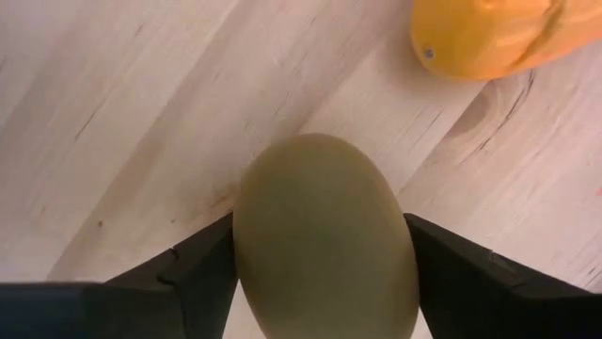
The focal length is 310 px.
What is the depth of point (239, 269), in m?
0.089
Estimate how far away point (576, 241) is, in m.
0.119
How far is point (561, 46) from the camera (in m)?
0.081
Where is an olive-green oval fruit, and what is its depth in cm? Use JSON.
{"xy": [326, 262], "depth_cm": 8.0}
